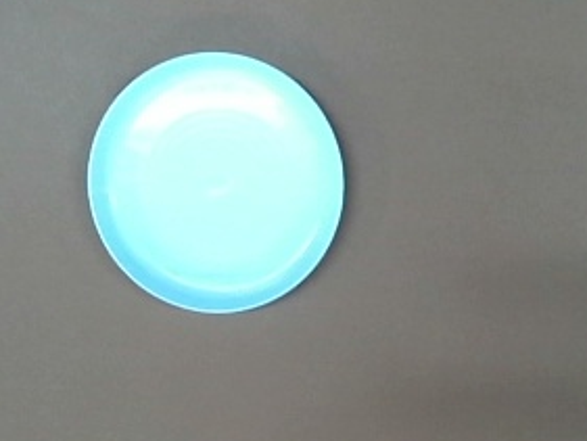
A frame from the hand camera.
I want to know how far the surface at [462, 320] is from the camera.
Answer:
23.7 inches
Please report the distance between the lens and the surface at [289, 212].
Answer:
23.7 inches
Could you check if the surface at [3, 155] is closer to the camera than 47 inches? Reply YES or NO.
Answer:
YES
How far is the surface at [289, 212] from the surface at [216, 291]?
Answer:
3.2 inches
